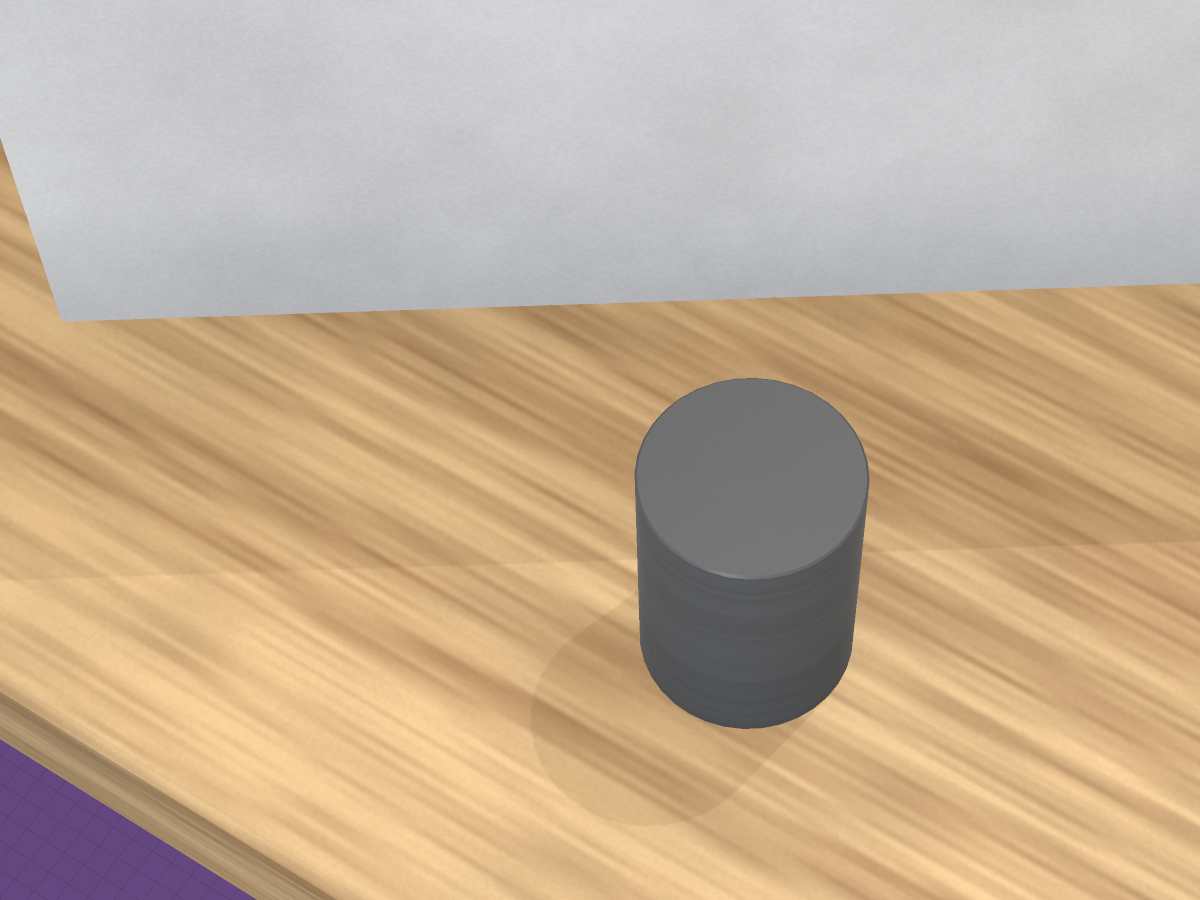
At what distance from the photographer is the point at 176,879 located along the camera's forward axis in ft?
3.93

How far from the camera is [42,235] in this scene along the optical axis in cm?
49.3

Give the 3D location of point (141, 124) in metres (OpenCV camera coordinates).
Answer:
(-0.075, -0.053, 0.467)

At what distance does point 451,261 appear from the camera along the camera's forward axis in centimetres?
50.2

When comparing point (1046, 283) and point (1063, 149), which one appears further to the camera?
point (1046, 283)

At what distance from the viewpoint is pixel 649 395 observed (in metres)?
0.50

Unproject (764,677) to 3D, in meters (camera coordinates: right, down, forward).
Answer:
(0.026, 0.036, 0.454)

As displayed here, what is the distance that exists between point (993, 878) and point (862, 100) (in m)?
0.13

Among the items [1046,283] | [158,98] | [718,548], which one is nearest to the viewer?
[718,548]

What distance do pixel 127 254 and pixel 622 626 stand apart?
108 millimetres

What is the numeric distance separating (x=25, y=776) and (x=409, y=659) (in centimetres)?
78.2

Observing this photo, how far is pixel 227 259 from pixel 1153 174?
0.524 ft

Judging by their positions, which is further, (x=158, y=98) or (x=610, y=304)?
(x=610, y=304)

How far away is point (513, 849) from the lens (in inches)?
18.10

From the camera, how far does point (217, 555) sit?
48.9 centimetres

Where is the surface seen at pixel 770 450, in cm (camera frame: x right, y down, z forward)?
(2.6, 0.0, 43.7)

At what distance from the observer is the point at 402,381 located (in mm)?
507

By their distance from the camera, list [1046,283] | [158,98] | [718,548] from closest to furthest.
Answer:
1. [718,548]
2. [158,98]
3. [1046,283]

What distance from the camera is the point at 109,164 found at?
0.48m

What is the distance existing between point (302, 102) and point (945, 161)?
0.353 ft

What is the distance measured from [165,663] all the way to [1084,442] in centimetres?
16.2

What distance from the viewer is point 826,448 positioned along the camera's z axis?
1.433ft
